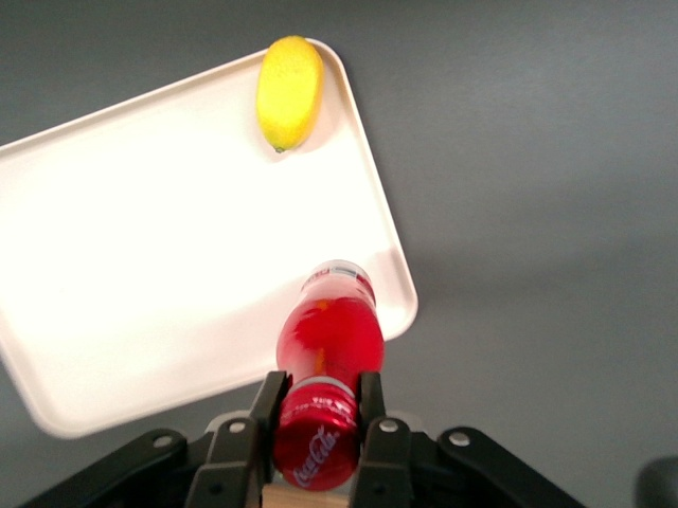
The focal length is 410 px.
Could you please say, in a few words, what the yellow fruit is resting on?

On the pale tray

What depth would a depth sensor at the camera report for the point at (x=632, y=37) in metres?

approximately 0.329 m

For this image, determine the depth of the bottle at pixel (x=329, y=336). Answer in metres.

approximately 0.167 m

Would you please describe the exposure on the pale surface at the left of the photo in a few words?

Very bright and overexposed

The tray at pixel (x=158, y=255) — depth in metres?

approximately 0.355 m

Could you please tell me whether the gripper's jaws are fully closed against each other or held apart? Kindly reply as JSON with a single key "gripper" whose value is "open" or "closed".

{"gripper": "open"}

